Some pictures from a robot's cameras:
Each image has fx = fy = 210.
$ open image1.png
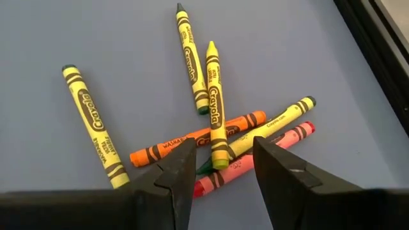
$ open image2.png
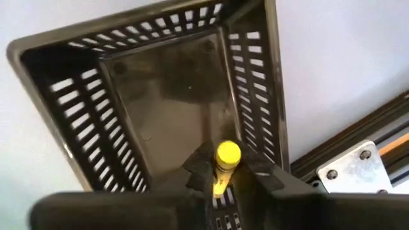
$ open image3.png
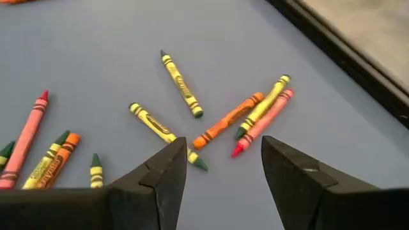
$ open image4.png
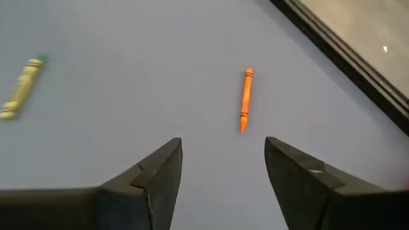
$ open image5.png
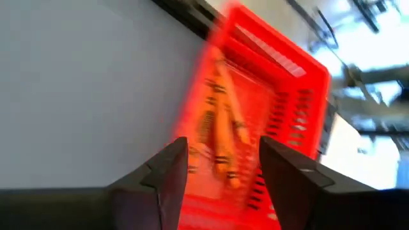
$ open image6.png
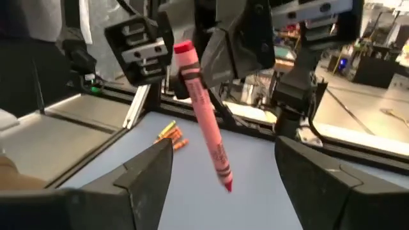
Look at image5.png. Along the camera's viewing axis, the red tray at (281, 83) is twenty-one centimetres out.
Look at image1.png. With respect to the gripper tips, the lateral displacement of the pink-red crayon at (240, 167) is one centimetre to the right.
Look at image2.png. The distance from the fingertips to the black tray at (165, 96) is six centimetres.
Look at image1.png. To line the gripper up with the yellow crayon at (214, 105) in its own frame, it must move two centimetres up.
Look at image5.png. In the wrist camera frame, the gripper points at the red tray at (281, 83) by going up.
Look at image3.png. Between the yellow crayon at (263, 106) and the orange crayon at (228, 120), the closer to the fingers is the orange crayon.
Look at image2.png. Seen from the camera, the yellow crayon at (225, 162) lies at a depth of eight centimetres.
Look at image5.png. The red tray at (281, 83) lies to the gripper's right.
